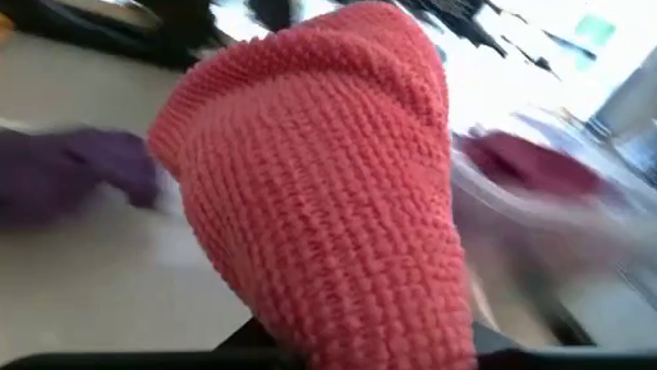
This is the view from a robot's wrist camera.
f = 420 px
Q1. Work out whether the surface at x=148, y=279 or the surface at x=385, y=217 is the more distant one.
A1. surface at x=148, y=279

Q2. Work out whether the surface at x=399, y=300 or the surface at x=10, y=249 is the more distant one.
A2. surface at x=10, y=249

Q3. Work out whether the surface at x=326, y=56 or the surface at x=68, y=219 is the more distant one.
A3. surface at x=68, y=219

Q4. Estimate the distance between the camera and the surface at x=132, y=209. I need it in centimeters. Just the number.
A4. 30

